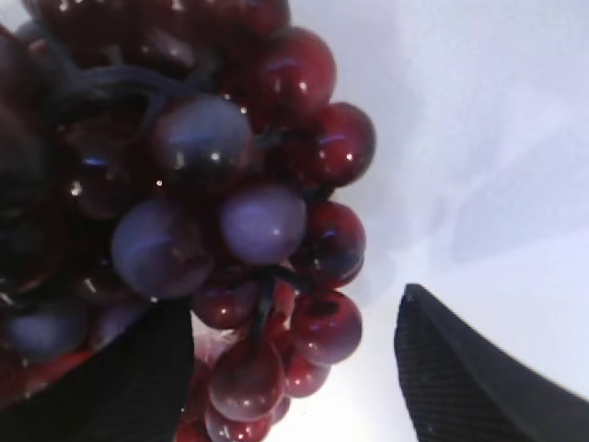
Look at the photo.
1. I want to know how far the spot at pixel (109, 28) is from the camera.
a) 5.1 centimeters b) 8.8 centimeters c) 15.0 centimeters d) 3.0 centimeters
b
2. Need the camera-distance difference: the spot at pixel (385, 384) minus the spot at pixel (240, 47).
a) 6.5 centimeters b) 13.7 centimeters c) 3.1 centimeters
a
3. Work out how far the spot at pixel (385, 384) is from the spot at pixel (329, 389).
2.0 centimeters
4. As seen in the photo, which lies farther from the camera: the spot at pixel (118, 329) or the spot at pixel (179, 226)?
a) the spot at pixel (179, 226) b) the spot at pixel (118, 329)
b
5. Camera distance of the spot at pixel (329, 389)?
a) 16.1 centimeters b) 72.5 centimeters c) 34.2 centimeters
a
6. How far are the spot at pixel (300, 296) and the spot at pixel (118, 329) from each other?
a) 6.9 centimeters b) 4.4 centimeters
b
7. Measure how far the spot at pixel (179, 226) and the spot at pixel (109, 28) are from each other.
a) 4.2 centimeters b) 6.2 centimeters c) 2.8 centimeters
a
